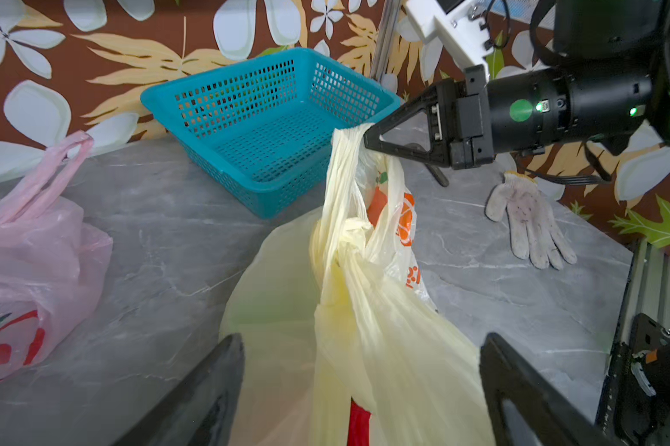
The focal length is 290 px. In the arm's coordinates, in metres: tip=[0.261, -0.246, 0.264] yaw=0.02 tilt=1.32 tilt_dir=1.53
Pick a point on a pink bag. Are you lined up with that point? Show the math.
Pink bag: at (28, 263)
Where the gripper would land if lowered straight down: below the picture
Gap right in the picture ≈ -0.249 m
Gap up in the picture ≈ 0.105 m
Picture right, in the arm's axes = (cos(yaw), sin(yaw)) = (cos(0.02), sin(0.02)) = (1.000, 0.020)
Picture up, in the arm's axes = (-sin(yaw), cos(yaw)) = (-0.020, 1.000)
Move = gap right · picture right + gap up · picture up = -0.249 · (1.000, 0.020) + 0.105 · (-0.020, 1.000) = (-0.251, 0.100) m
New position = tip + move = (0.261, -0.246) + (-0.251, 0.100) = (0.010, -0.146) m
Length of the move = √((-0.251)² + 0.100²) = 0.270 m
Lined up (within 0.02 m)? 0.270 ≥ 0.02, so no
